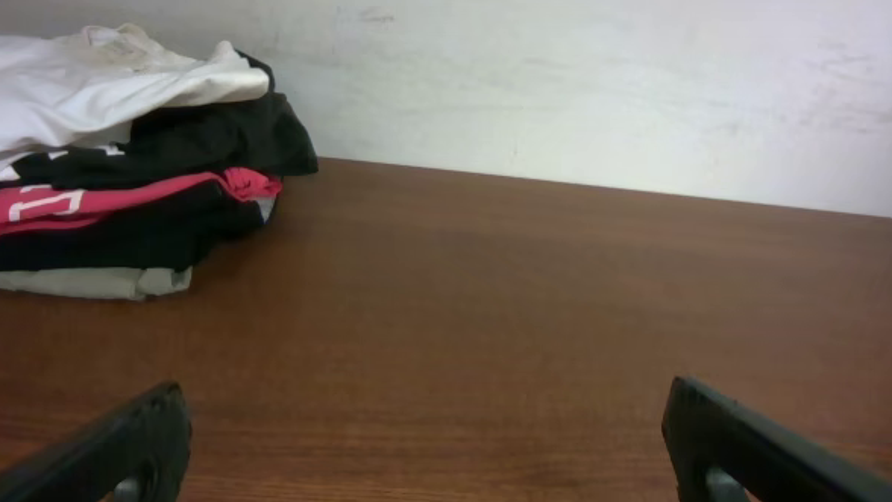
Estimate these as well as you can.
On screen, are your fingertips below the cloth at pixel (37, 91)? Yes.
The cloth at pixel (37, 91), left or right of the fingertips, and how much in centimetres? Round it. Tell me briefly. Around 28 cm left.
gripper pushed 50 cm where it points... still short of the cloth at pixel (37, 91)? no
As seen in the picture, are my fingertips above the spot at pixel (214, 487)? Yes.
